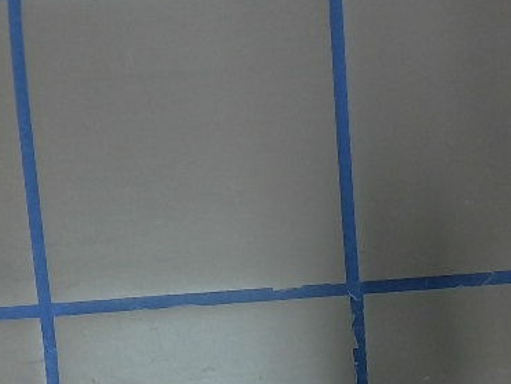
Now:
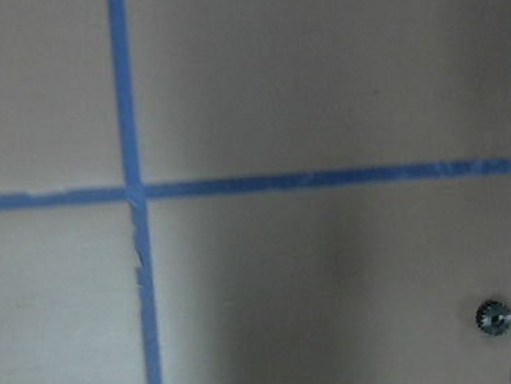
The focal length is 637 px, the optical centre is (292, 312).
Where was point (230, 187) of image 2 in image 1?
[429, 285]
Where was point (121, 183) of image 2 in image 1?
[344, 281]
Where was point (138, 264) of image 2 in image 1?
[355, 346]
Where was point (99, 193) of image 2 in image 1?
[328, 290]
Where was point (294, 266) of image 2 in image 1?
[479, 346]
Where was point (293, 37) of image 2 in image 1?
[481, 170]
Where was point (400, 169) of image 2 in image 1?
out of view
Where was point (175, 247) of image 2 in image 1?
[384, 331]
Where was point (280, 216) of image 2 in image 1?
[469, 307]
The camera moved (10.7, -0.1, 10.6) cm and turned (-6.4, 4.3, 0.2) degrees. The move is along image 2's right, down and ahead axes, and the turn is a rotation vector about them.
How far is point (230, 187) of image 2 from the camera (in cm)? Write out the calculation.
In image 1: (429, 285)
Lens distortion: small
With the camera's turn undone = (429, 285) rotated by (6.4, -4.3, -0.2) degrees = (381, 213)
Shift in x = 381 - 230 = 151 px
Pixels from centre = 381 - 292 = 89 px
Depth = (focal length * move right - pixels from centre * move ahead) / shift = (637 * 10.7 - 89 * 10.6) / 151 = (6815.9 - 943.4) / 151 = 5872.5 / 151 = 38.9 cm
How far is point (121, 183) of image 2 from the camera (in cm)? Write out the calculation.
In image 1: (344, 281)
Lens distortion: small
With the camera's turn undone = (344, 281) rotated by (6.4, -4.3, -0.2) degrees = (296, 209)
Shift in x = 296 - 121 = 175 px
Pixels from centre = 296 - 292 = 4 px
Depth = (focal length * move right - pixels from centre * move ahead) / shift = (637 * 10.7 - 4 * 10.6) / 175 = (6815.9 - 42.4) / 175 = 6773.5 / 175 = 38.7 cm
